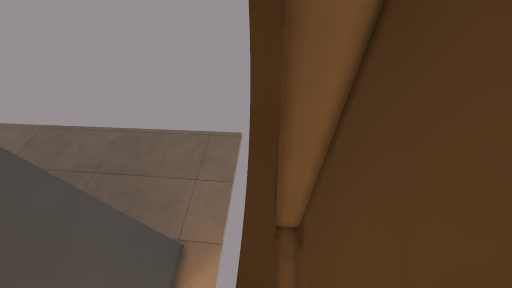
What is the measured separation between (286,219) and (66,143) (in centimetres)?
217.6

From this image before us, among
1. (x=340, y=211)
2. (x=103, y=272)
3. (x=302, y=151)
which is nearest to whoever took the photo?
(x=340, y=211)

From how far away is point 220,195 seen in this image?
156.4 centimetres

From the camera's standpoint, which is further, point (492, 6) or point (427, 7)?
point (427, 7)

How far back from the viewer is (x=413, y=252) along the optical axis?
221 mm

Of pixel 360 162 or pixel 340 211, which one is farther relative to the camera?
pixel 340 211

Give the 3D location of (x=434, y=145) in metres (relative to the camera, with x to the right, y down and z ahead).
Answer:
(0.171, 0.001, 0.198)

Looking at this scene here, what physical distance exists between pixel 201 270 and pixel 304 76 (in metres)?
1.332

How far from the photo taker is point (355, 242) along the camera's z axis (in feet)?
1.256

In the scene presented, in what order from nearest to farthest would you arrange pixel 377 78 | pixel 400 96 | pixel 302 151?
1. pixel 400 96
2. pixel 377 78
3. pixel 302 151

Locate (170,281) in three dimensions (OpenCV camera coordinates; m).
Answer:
(-0.503, 0.809, 1.215)

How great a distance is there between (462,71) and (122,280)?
1141 millimetres

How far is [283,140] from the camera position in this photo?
0.624 metres

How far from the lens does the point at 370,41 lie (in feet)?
1.169

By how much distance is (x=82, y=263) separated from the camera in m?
0.654

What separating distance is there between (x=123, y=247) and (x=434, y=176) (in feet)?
3.337

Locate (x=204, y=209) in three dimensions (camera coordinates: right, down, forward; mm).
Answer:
(-376, 478, 1509)

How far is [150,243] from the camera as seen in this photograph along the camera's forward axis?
3.295 feet

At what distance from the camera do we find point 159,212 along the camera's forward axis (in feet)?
4.983

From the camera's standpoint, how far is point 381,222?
0.956 feet

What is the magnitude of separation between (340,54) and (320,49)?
40 millimetres

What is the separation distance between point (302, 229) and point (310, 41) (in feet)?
3.423
